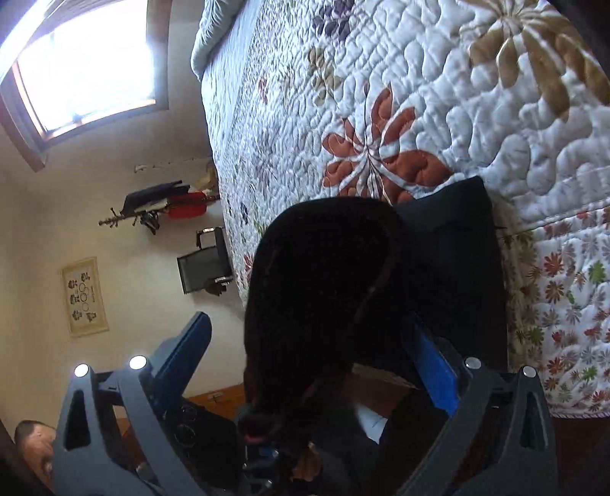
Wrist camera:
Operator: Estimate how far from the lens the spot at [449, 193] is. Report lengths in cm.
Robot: 11.8 centimetres
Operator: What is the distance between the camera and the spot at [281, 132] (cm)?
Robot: 35.2 centimetres
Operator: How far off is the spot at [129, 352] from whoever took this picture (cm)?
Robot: 189.4 centimetres
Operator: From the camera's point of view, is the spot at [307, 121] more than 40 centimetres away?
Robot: No
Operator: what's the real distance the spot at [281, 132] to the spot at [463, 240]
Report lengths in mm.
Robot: 331 millimetres
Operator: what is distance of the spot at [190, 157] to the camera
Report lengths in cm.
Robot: 263.4 centimetres
